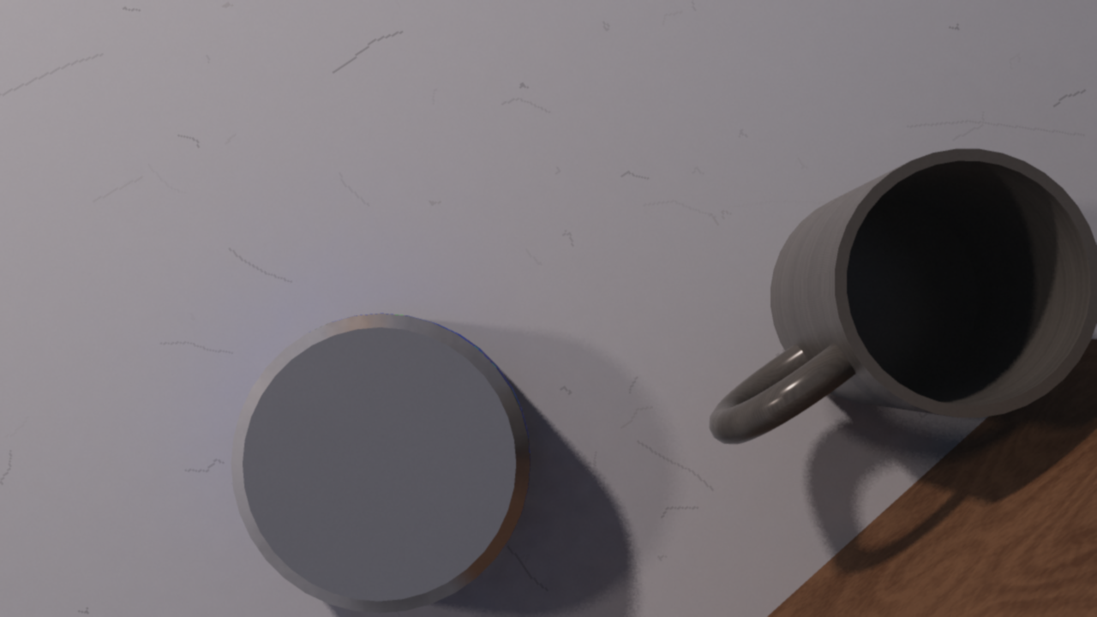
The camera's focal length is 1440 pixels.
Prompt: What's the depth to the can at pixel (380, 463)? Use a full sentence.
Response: The can at pixel (380, 463) is at a depth of 0.407 m.

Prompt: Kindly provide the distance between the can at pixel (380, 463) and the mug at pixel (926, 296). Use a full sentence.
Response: The distance separating the can at pixel (380, 463) and the mug at pixel (926, 296) is roughly 0.173 m.

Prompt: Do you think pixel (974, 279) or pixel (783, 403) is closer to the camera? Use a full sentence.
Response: Comparing how far pixel (974, 279) and pixel (783, 403) are from the camera, the nearer is pixel (783, 403).

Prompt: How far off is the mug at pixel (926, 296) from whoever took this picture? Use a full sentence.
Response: From the lens, the mug at pixel (926, 296) is about 0.442 m away.

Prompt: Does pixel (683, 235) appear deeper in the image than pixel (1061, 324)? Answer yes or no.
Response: yes

